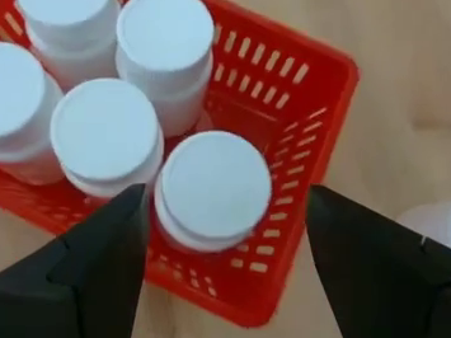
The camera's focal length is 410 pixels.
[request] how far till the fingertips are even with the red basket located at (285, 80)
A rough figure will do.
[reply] 9 centimetres
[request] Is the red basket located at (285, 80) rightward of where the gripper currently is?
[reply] yep
